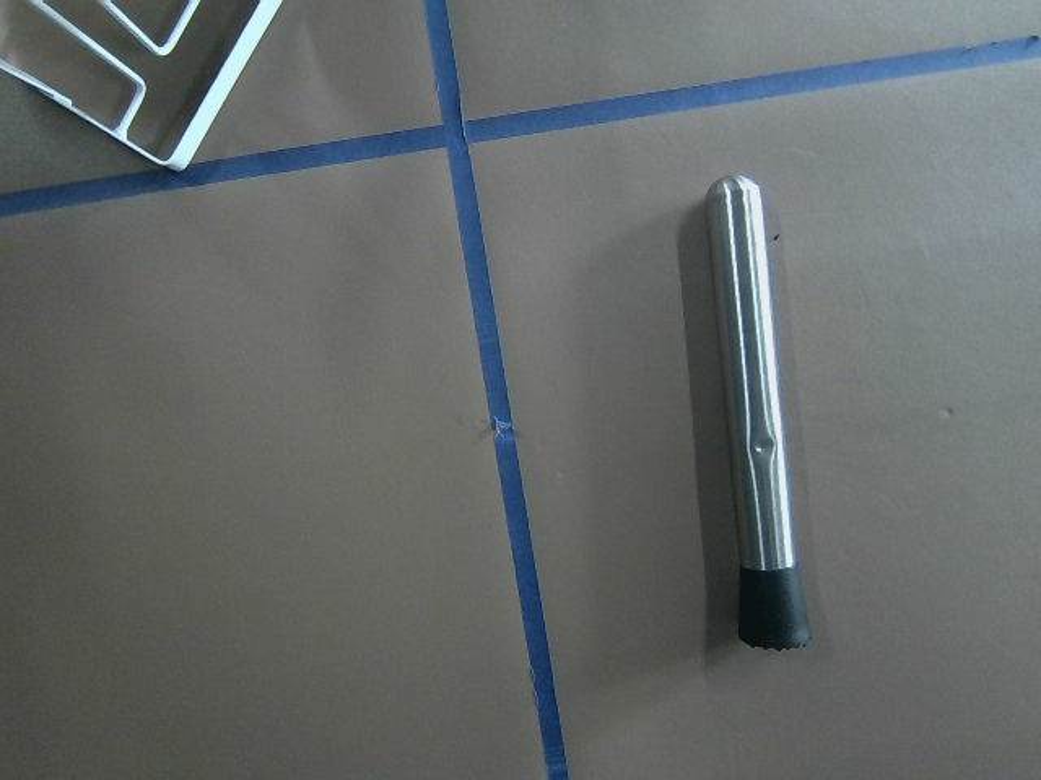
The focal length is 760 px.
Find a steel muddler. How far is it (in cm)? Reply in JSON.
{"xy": [752, 413], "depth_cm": 33.9}
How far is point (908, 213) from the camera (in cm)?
34.4
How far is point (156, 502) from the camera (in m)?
0.345
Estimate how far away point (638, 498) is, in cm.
35.0
